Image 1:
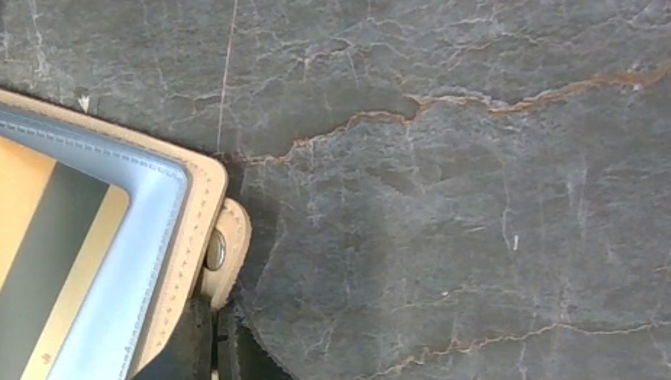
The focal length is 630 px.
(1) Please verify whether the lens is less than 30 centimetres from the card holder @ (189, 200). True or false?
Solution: True.
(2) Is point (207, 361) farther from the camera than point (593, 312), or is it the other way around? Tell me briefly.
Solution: Point (593, 312) is the farther one.
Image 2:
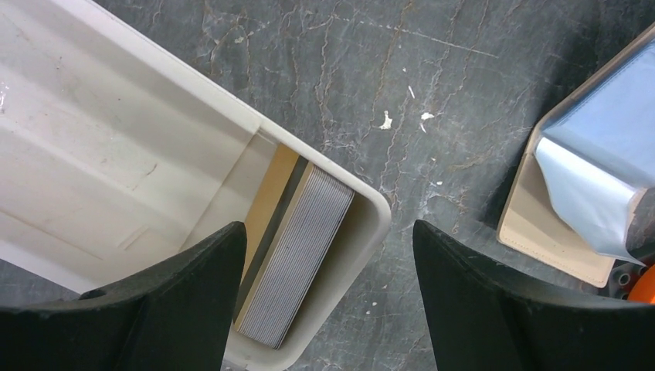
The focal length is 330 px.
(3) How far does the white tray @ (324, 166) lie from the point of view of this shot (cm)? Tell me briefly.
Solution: 13.4 centimetres from the camera.
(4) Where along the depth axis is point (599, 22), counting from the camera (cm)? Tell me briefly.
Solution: Its depth is about 20.3 centimetres.
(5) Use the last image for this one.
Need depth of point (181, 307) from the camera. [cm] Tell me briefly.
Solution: Somewhere near 8.5 centimetres.
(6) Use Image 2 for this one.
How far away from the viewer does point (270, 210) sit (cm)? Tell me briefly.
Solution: Approximately 16.1 centimetres.
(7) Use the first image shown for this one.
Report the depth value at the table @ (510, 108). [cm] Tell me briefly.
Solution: I'd estimate 15.2 centimetres.
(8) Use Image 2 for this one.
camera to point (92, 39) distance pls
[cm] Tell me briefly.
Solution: Close to 15.9 centimetres.
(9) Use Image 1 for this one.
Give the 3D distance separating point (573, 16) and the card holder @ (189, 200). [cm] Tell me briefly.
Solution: ~9.4 centimetres
